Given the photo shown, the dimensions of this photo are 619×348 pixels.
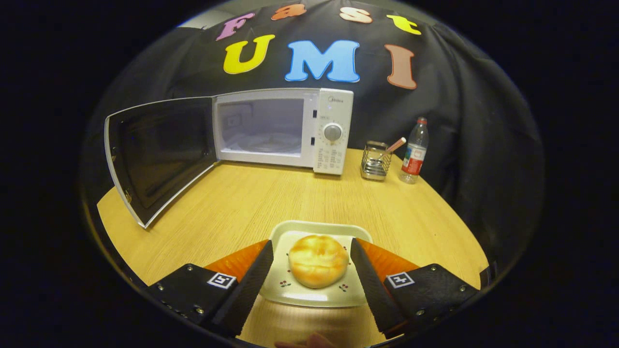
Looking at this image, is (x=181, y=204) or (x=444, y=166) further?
(x=444, y=166)

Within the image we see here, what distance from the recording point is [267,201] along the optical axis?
0.320m

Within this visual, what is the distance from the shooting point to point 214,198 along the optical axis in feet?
1.047

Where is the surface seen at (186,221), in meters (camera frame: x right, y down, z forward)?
(-0.263, 0.098, 0.237)

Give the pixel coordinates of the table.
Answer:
(242,203)

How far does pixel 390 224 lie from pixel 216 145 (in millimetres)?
508

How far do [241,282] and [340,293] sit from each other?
0.420 ft

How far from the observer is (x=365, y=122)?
614 mm

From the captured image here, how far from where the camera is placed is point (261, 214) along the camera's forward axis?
0.278 metres

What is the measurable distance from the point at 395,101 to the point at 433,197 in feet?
1.607

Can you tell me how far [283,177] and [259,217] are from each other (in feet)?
0.575

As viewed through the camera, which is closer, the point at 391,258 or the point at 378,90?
the point at 391,258

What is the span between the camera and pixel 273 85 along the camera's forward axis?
1.944 ft

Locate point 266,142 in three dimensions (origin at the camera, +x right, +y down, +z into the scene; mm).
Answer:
(-137, -125, 434)

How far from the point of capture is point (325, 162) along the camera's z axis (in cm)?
39.7

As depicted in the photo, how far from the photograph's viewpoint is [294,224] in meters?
0.235

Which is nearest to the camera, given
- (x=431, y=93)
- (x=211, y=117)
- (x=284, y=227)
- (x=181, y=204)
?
(x=284, y=227)

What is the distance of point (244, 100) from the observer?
0.328m

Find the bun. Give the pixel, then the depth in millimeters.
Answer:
(318, 261), 148 millimeters
